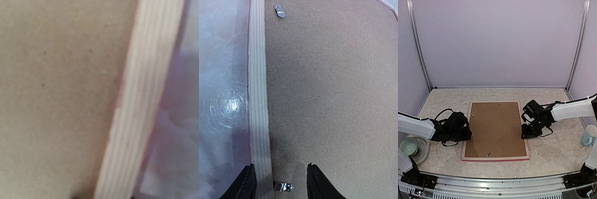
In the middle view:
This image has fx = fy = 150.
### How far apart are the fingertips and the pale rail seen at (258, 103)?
54 mm

